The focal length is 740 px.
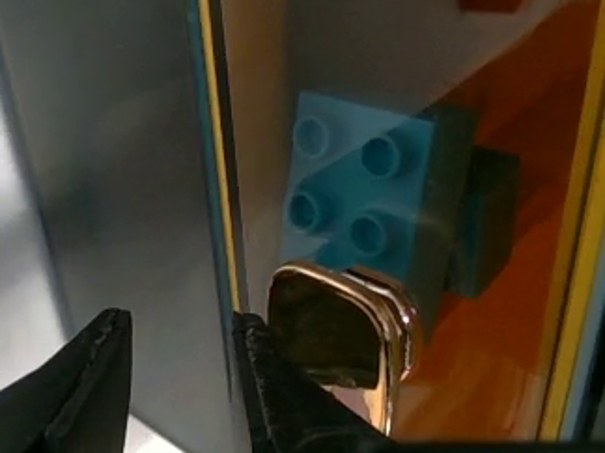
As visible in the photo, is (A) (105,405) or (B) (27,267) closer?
(A) (105,405)

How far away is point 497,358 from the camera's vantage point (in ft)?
0.41

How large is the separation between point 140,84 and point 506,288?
3.29 inches

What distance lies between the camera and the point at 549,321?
0.12 metres

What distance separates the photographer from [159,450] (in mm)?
302

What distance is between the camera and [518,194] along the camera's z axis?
0.365 feet

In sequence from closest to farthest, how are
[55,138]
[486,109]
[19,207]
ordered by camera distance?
[486,109]
[55,138]
[19,207]

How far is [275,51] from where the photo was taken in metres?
0.13

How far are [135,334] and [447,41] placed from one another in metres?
0.13

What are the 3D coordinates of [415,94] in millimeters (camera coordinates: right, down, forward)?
(17, -20, 115)

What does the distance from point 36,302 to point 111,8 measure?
0.373 ft

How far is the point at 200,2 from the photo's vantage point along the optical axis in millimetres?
132

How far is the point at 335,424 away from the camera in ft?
0.29

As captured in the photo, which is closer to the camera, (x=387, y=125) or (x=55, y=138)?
(x=387, y=125)

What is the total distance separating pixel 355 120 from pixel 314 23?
1.7 cm

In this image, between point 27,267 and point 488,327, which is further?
point 27,267

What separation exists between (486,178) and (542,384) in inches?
1.41

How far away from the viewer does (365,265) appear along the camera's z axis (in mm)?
135

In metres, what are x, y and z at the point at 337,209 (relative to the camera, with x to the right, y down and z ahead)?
(0.006, -0.003, 0.134)

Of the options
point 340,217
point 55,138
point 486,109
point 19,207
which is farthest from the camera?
point 19,207

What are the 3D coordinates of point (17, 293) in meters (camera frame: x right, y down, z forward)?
(-0.088, 0.021, 0.219)

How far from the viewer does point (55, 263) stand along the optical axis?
22.2 centimetres

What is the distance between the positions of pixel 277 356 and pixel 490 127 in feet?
0.15
